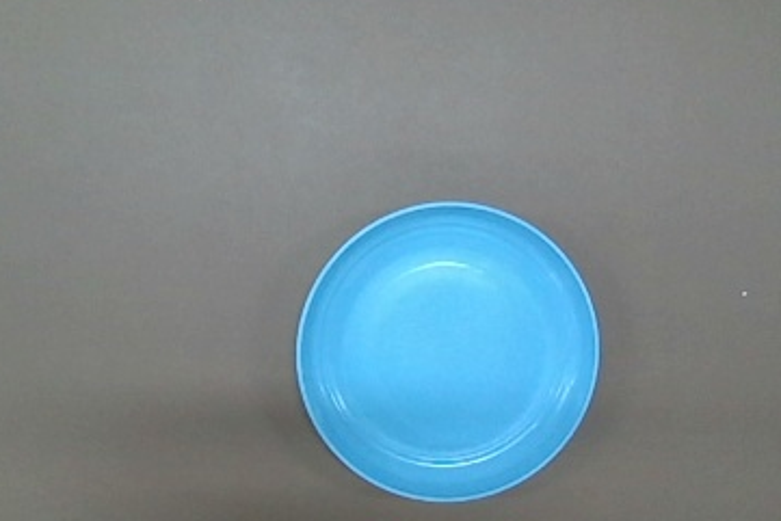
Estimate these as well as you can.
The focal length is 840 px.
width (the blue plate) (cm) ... 20.0
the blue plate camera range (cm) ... 56.3
